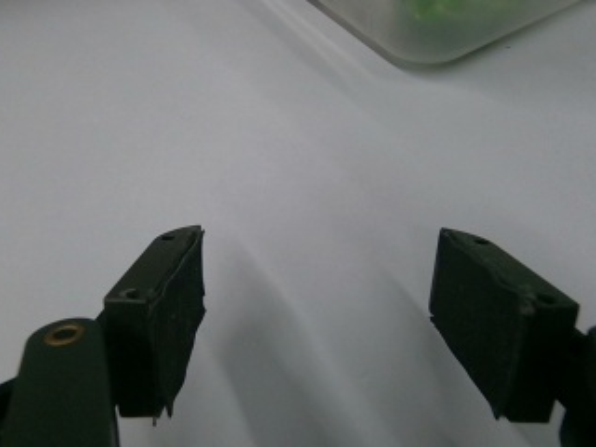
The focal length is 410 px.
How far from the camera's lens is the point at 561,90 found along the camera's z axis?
0.16m

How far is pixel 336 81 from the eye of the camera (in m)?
0.17

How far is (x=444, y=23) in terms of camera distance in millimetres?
148

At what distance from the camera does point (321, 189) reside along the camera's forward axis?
14.0cm

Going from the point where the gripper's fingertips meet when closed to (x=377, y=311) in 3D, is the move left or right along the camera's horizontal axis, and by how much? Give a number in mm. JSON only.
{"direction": "right", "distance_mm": 18}

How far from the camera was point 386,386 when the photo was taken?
0.340ft

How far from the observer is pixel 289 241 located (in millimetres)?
129

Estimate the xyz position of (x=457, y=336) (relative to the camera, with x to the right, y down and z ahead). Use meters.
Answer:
(0.033, 0.023, 0.085)

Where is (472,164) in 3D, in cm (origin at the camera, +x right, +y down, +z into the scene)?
(6.0, -2.0, 14.3)

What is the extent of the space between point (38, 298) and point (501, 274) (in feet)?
0.42

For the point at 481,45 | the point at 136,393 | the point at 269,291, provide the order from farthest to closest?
the point at 481,45 → the point at 269,291 → the point at 136,393

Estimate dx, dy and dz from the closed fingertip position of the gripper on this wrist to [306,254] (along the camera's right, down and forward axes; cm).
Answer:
(-0.1, 0.3, 1.3)

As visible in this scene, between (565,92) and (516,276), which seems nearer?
(516,276)

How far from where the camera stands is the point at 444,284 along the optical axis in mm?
91

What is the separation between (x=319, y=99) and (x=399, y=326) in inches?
3.85

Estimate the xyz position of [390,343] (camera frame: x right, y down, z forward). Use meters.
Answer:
(0.025, 0.032, 0.110)

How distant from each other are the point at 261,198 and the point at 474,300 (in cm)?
7.9

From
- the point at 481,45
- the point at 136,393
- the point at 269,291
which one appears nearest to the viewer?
the point at 136,393

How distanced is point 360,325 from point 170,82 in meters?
0.14

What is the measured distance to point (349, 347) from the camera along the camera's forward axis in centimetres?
10.9

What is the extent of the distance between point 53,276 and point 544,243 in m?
0.15

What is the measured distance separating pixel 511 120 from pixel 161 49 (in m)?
0.16

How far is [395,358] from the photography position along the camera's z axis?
0.352 ft

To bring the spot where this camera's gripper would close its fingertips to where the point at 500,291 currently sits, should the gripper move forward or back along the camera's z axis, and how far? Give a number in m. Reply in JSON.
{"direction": "back", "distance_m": 0.040}

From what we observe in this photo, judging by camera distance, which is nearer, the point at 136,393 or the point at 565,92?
the point at 136,393

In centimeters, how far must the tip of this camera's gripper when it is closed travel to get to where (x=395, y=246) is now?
2.9

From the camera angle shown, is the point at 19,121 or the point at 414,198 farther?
the point at 19,121
